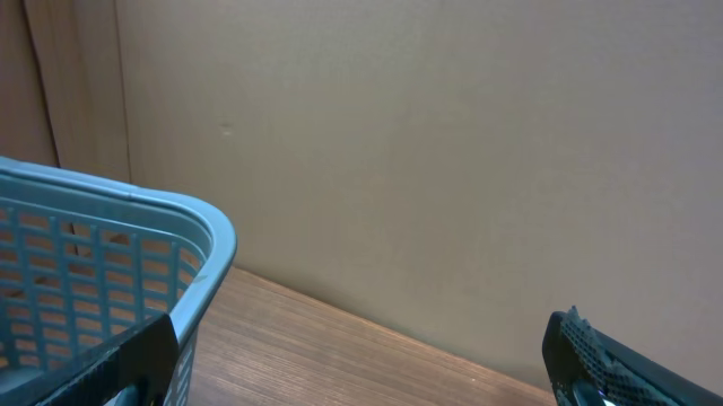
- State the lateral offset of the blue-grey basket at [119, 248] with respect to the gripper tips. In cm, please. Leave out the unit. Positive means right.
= -21.9
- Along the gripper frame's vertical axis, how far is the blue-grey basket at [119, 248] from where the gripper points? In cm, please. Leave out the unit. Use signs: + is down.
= 10.8
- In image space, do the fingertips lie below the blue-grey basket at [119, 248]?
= yes
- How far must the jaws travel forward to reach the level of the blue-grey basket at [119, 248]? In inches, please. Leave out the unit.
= 8.1
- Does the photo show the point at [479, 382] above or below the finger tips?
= below
